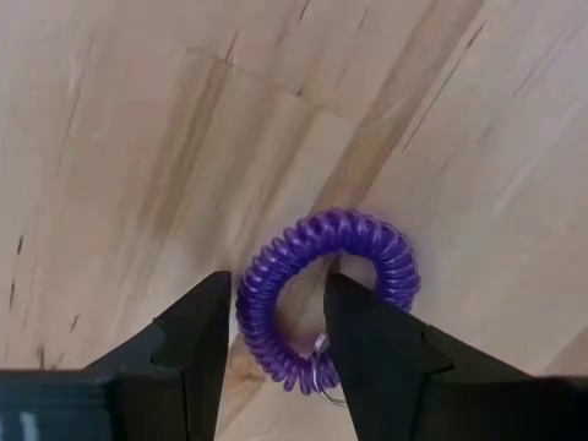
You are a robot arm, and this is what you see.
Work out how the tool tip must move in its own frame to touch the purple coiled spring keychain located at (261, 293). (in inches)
0.3 inches left, then 0.3 inches up, then 0.5 inches back
